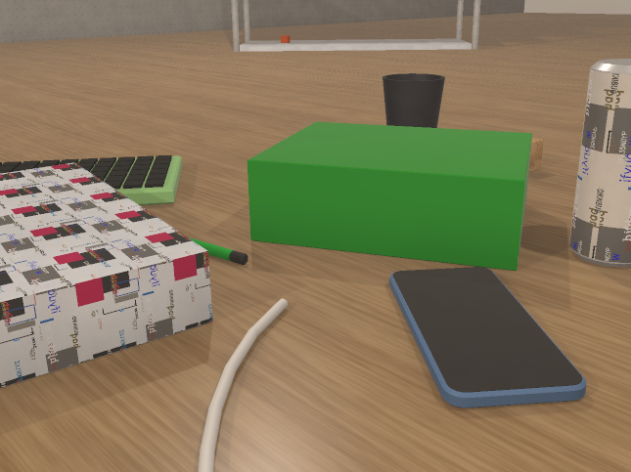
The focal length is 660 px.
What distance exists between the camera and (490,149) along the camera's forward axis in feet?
1.654

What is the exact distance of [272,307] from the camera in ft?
1.269

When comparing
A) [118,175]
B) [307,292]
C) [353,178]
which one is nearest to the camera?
[307,292]

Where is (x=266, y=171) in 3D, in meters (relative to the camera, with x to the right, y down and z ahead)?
(-0.036, -0.047, 0.480)

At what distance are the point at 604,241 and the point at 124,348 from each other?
1.025 feet

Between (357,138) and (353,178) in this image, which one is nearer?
(353,178)

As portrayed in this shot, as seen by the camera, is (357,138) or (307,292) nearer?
(307,292)

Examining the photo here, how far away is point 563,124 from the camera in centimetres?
91.2

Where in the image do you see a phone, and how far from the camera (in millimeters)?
[482, 340], 342 millimeters

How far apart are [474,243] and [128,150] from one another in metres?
0.496

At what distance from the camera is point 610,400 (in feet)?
1.005

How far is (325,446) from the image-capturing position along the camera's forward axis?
0.915ft

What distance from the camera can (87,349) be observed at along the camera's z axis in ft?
1.122

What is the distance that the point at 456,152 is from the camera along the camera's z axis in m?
0.494

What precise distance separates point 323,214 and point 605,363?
21.4 centimetres

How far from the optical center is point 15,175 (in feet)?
1.704

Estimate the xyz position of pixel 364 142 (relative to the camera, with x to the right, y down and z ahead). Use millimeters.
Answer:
(39, -76, 532)

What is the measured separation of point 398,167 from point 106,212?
0.648 ft

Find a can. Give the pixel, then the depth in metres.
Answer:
[622,159], 0.420 metres

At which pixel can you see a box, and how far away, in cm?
(394, 193), 45.3 cm
